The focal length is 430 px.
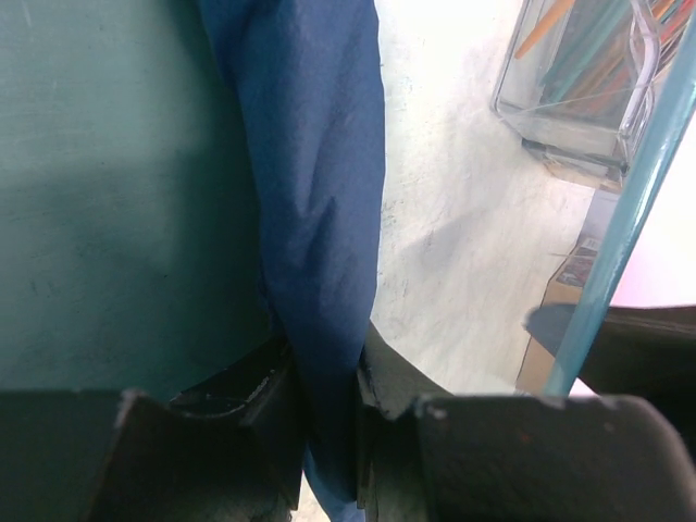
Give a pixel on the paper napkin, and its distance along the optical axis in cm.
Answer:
(315, 196), 8.3 cm

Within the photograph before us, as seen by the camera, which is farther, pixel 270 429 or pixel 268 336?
pixel 268 336

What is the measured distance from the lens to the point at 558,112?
230 mm

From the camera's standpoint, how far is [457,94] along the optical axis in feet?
0.612

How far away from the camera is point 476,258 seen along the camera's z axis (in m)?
0.295

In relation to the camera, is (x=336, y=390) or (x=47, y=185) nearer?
(x=47, y=185)

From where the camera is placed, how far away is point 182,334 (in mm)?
111

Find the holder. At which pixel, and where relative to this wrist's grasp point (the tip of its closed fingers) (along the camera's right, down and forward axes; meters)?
(587, 88), offset (0.139, -0.115, 0.084)

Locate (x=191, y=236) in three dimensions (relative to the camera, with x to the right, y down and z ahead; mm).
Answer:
(-37, -7, 103)

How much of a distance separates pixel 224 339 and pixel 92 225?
5.3cm

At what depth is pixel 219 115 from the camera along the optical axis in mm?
97

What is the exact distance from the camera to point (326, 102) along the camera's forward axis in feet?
0.261

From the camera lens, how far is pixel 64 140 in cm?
7.5

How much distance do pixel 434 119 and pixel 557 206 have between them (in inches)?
13.62

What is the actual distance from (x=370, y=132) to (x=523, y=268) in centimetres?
39.1

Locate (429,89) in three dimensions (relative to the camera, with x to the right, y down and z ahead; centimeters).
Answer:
(3.3, -6.9, 16.7)

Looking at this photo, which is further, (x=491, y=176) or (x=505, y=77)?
(x=491, y=176)

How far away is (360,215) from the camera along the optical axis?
3.60 inches
